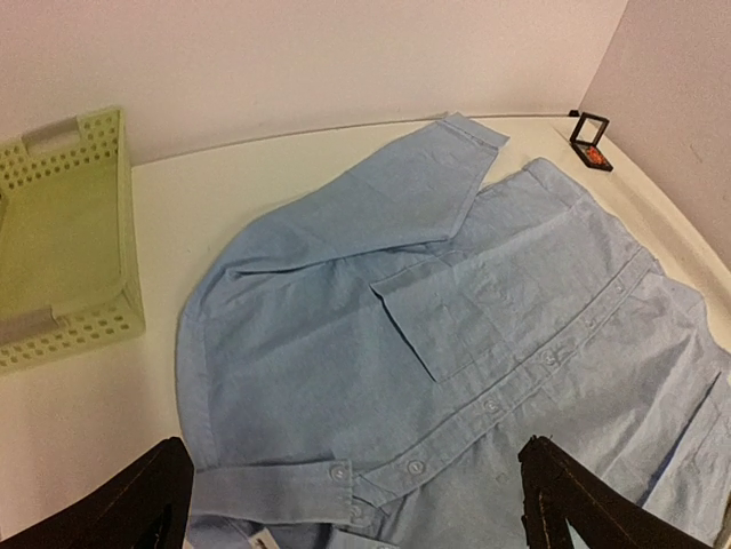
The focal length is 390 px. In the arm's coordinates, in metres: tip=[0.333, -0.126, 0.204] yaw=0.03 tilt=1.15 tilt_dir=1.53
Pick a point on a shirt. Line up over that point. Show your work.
Shirt: at (409, 320)
Going straight down, the gripper lands at: (314, 513)
Error right in the picture: about 0.079 m
Error up in the picture: about 0.172 m
Picture right, in the arm's axes = (cos(yaw), sin(yaw)) = (cos(0.03), sin(0.03)) = (1.000, 0.030)
Picture up, in the arm's axes = (-sin(yaw), cos(yaw)) = (-0.030, 1.000)
Move = error right * picture right + error up * picture up = 0.079 * (1.000, 0.030) + 0.172 * (-0.030, 1.000) = (0.074, 0.174) m
Target = tip + move = (0.333, -0.126) + (0.074, 0.174) = (0.407, 0.048) m
Distance to move = sqrt(0.074^2 + 0.174^2) = 0.189 m
Lined up already (within 0.02 m)? 0.189 >= 0.02, so no
